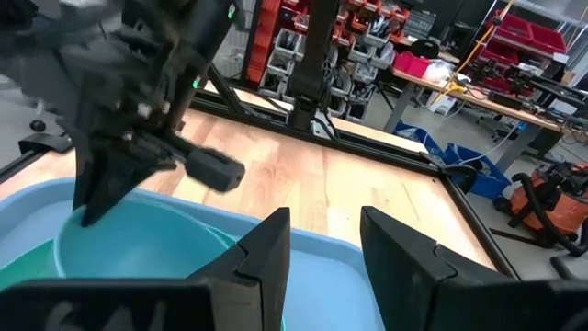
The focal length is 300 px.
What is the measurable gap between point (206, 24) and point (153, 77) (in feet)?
0.20

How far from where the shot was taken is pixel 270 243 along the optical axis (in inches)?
2.96

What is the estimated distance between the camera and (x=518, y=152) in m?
2.74

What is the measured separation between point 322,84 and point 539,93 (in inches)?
157.59

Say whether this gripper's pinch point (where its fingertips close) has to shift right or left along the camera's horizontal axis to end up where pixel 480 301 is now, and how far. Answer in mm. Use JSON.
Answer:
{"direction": "right", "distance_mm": 19}

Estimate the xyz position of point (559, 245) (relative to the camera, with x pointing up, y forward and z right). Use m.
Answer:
(-0.615, 2.297, 2.073)

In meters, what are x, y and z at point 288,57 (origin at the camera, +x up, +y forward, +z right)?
(0.777, 2.109, -0.038)

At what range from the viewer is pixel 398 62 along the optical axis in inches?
84.48

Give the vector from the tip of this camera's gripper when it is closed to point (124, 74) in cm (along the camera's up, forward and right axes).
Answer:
(6.9, 5.2, -10.3)

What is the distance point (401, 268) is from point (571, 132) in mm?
3229

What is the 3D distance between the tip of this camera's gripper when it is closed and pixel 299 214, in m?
0.36

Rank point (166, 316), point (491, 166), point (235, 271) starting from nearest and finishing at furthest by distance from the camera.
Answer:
point (166, 316), point (235, 271), point (491, 166)

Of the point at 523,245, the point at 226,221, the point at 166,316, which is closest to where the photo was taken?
the point at 166,316

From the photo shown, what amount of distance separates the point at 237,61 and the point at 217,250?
8.293 ft

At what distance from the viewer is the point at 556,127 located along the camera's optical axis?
2.35m

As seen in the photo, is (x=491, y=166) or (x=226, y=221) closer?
(x=226, y=221)

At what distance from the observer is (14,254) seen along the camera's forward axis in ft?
0.96

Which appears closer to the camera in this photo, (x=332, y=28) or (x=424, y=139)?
(x=332, y=28)

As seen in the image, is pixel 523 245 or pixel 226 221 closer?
pixel 226 221

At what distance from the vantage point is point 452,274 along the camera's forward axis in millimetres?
59

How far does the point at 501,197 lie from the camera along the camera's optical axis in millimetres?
2584

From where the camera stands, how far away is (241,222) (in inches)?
15.30

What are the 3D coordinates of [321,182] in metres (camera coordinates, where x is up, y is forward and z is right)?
(-0.029, 0.555, 0.050)

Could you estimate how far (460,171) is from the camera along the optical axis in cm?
70.0

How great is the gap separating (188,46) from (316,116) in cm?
49.2

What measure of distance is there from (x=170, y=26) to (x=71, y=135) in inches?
3.99

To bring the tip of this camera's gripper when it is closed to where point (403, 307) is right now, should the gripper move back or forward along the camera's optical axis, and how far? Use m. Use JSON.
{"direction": "back", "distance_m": 0.037}
